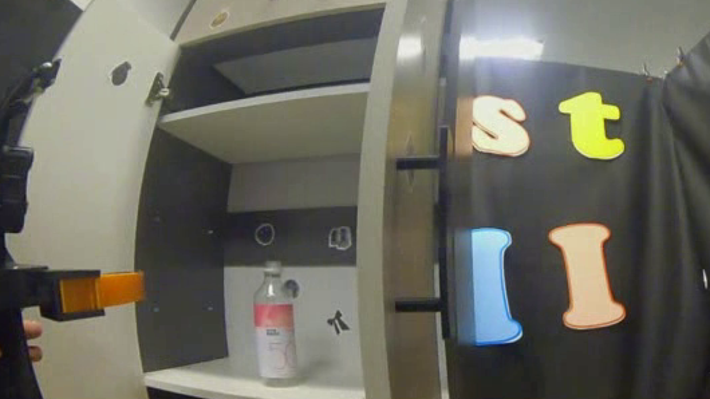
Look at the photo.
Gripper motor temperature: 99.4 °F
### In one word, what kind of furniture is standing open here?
Cabinet

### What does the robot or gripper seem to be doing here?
Reaching into an open cabinet

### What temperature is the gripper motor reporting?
The gripper motor is reporting 99.4 °F.

### From the camera's point of view, how much farther is point (663,251) than point (352,14) in centimetres?
about 21.0 cm

### Give me the range from the camera to the bottle seen at (273,330). Use centimetres.
about 61.0 cm

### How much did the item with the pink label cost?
Can't tell from the photo

